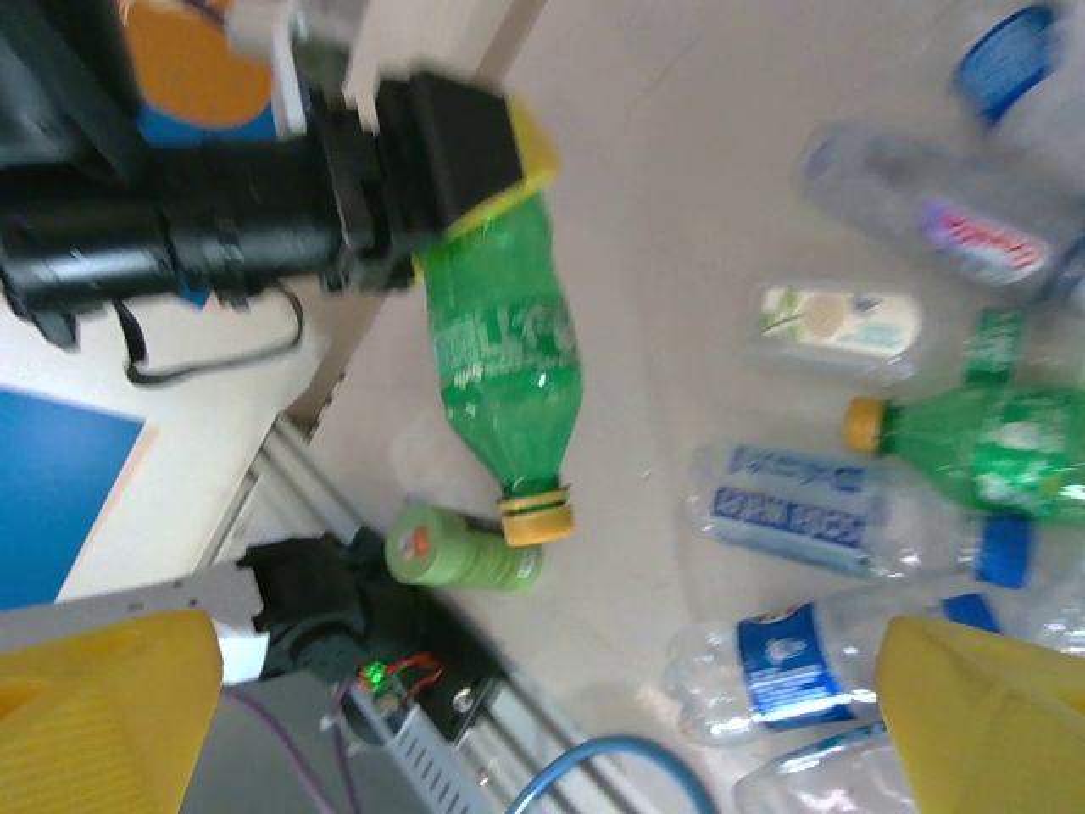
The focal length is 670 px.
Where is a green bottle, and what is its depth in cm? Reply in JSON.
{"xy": [502, 334], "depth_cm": 26.4}
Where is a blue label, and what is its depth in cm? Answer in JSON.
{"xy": [792, 687], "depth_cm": 31.2}
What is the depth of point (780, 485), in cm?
34.0
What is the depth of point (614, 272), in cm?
51.5
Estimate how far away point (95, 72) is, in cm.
19.6
